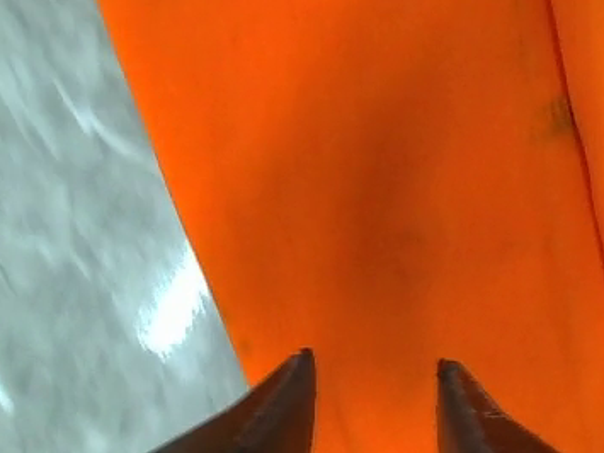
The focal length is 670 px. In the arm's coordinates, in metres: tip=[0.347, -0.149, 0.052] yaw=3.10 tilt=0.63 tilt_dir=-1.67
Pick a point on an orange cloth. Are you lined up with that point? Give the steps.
Orange cloth: at (359, 60)
Spot straight below the gripper: (375, 325)
Error right in the picture ≈ -0.004 m
Error up in the picture ≈ 0.069 m
Picture right, in the arm's axes = (cos(yaw), sin(yaw)) = (cos(3.10), sin(3.10)) = (-0.999, 0.042)
Picture up, in the arm's axes = (-sin(yaw), cos(yaw)) = (-0.042, -0.999)
Move = error right * picture right + error up * picture up = -0.004 * (-0.999, 0.042) + 0.069 * (-0.042, -0.999) = (0.001, -0.069) m
Target = tip + move = (0.347, -0.149) + (0.001, -0.069) = (0.348, -0.218) m
Distance to move = sqrt(0.001^2 + (-0.069)^2) = 0.069 m
Lined up (within 0.02 m)? 0.069 >= 0.02, so no
